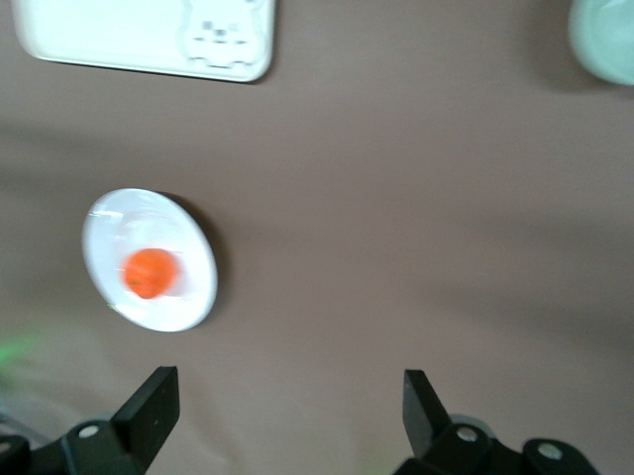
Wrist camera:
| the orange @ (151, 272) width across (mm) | 79 |
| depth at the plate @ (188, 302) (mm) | 596 |
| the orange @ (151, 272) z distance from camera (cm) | 53.8 |
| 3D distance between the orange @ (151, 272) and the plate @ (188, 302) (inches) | 3.3 |
